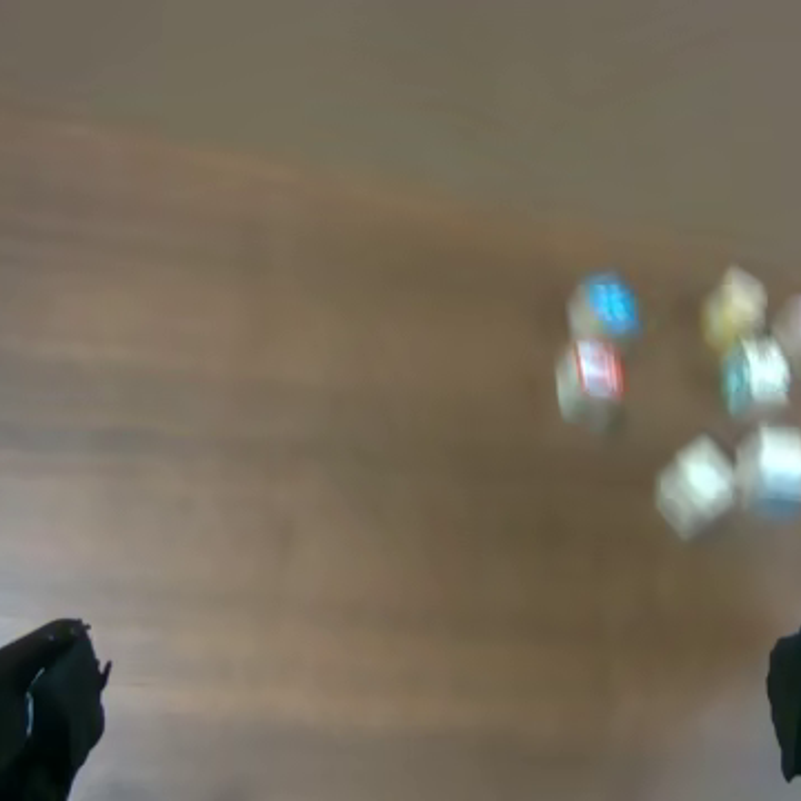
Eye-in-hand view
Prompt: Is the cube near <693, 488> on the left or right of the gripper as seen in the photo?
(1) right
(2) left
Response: (1)

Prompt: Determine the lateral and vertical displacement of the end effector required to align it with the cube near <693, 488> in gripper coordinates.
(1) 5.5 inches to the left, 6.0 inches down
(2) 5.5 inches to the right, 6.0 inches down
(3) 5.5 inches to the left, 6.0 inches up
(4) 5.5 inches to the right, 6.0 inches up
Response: (2)

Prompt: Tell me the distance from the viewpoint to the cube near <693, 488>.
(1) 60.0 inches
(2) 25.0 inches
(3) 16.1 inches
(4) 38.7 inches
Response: (3)

